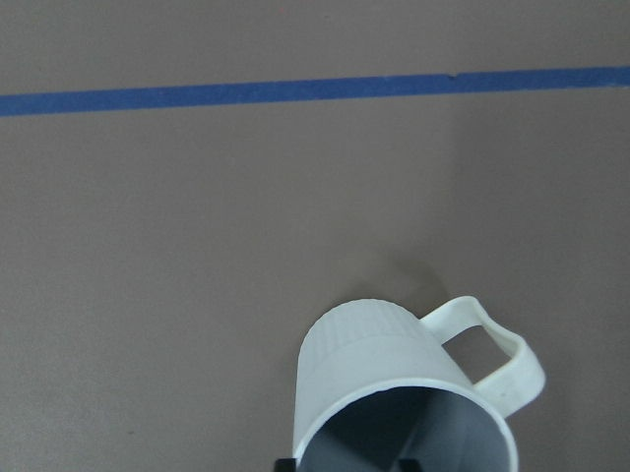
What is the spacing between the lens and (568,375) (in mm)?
270

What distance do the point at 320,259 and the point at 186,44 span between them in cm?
13.1

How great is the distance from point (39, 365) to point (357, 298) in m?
0.184

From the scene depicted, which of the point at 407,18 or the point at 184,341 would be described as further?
the point at 184,341

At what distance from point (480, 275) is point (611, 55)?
135mm

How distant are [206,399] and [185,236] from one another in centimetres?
9.6

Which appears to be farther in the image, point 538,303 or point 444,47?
point 538,303

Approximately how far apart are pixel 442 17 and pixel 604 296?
0.594 ft

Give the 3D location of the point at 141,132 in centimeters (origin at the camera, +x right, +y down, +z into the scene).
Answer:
(-9.1, -5.5, 23.8)

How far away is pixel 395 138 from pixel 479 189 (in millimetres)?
55

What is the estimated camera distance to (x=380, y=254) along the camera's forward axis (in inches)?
10.01

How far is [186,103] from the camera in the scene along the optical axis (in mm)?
237

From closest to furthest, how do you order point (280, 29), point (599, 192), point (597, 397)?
point (280, 29), point (599, 192), point (597, 397)

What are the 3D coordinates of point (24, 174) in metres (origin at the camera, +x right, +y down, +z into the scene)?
(-0.153, -0.034, 0.240)

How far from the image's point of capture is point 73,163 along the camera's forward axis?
240 millimetres

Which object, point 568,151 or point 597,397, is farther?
point 597,397

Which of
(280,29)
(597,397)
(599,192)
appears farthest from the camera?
(597,397)

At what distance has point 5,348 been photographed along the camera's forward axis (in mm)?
256

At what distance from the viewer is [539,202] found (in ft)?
0.828

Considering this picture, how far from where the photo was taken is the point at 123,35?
0.753 ft

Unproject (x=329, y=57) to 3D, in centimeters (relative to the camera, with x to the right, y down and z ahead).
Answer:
(0.7, -9.3, 23.6)

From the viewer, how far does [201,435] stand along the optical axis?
0.269 meters

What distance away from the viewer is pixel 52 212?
0.244 meters
